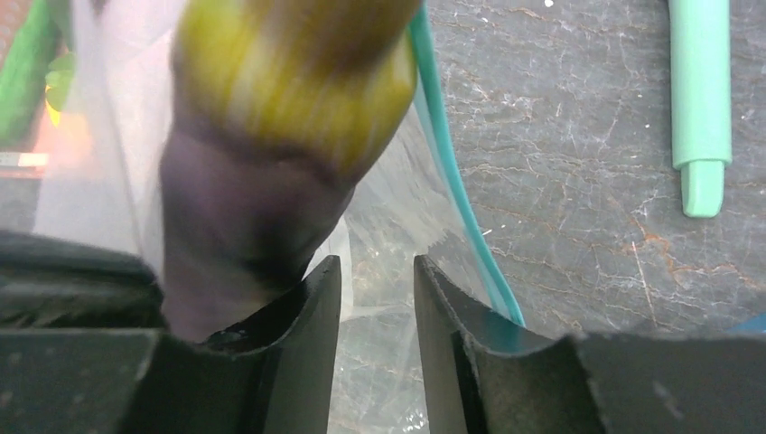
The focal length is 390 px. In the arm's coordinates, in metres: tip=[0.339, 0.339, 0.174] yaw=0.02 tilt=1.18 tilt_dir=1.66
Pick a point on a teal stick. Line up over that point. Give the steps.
Teal stick: pixel (700, 45)
Going straight down, the gripper lands at: (415, 297)
Error right in the image ≈ 0.211 m
Error up in the image ≈ 0.167 m
Image right, in the arm's axes = (cos(yaw), sin(yaw)) = (cos(0.02), sin(0.02)) = (1.000, 0.020)
Image up, in the arm's axes = (-sin(yaw), cos(yaw)) = (-0.020, 1.000)
Move = error right × image right + error up × image up = 0.211 × (1.000, 0.020) + 0.167 × (-0.020, 1.000) = (0.208, 0.171) m
Goal = tip + move = (0.339, 0.339) + (0.208, 0.171) = (0.547, 0.510) m
Length of the move = √(0.208² + 0.171²) = 0.269 m
Lined up to begin with (within 0.02 m)? 0.269 ≥ 0.02, so no
